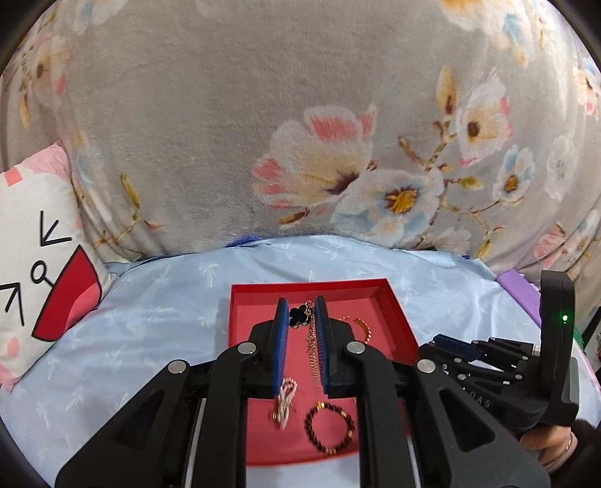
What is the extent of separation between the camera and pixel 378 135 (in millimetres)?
300

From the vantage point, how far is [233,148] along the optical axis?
298mm

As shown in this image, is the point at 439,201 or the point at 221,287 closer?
the point at 221,287

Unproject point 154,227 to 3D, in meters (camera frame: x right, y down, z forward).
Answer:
(-0.268, -0.030, 0.364)

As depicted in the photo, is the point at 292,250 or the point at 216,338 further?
the point at 292,250

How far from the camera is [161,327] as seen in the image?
28.7cm

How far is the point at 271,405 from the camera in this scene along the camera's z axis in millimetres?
229

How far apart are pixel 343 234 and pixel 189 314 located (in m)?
0.31

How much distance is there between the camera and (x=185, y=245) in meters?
0.40

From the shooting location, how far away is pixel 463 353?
0.552 feet

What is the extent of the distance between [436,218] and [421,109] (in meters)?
0.25

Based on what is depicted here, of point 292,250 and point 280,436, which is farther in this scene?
point 292,250

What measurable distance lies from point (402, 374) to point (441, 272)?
45.1 centimetres

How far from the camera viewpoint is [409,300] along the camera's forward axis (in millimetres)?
375

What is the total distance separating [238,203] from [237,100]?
16.9cm

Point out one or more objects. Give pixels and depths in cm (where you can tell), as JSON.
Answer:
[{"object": "floral grey cushion", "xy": [301, 131], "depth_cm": 29.0}, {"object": "red tray", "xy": [240, 323], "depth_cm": 31.8}, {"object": "black clover pendant", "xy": [299, 316], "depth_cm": 12.8}, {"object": "dark bead bracelet", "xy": [331, 426]}]

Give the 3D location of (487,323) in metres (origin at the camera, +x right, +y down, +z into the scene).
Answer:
(0.395, 0.168, 0.347)

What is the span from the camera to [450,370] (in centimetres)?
14.0
